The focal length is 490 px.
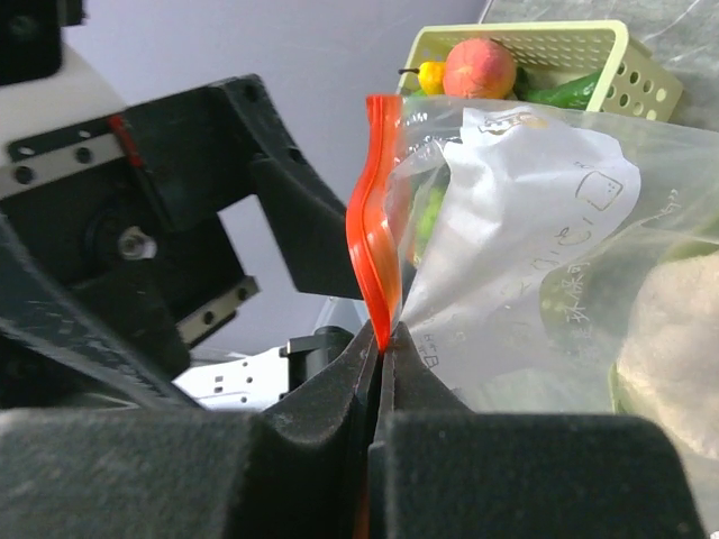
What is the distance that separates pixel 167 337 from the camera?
19.3cm

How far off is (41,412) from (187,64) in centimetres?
61.5

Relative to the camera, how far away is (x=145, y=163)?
19.0cm

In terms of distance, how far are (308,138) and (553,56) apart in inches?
13.92

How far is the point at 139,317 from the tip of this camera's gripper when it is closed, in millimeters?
96

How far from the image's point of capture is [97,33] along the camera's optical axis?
0.534 metres

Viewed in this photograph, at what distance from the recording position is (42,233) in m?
0.175

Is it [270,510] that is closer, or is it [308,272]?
[270,510]

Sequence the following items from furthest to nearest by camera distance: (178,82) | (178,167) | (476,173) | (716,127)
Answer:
(178,82), (716,127), (178,167), (476,173)

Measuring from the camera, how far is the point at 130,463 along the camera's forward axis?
0.107 feet

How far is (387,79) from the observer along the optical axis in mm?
636

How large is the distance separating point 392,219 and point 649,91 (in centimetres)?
27.6

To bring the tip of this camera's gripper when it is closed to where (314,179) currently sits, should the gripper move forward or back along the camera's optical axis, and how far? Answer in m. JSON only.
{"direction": "forward", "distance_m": 0.061}

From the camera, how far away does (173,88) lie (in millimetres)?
583

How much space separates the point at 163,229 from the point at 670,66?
1.162ft

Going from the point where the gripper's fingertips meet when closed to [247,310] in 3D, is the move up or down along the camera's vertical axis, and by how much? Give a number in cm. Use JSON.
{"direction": "down", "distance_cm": 4.8}

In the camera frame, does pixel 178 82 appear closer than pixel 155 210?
No

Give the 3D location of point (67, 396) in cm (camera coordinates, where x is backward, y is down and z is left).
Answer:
(-16.4, 4.1, 9.2)

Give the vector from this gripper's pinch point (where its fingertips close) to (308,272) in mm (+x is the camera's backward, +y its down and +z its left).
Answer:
(-80, -17, 32)

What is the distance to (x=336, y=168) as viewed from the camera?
2.272ft

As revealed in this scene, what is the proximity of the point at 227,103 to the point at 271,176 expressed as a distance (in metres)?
0.034

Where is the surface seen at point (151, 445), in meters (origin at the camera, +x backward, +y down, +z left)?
(-0.033, 0.011, 0.014)

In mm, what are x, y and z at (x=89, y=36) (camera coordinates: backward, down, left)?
(-535, -245, 282)

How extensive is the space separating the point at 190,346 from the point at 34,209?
7.5 cm

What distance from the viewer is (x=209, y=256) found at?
0.223 metres

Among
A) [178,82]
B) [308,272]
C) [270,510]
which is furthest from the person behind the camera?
[178,82]

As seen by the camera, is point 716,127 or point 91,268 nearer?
point 91,268
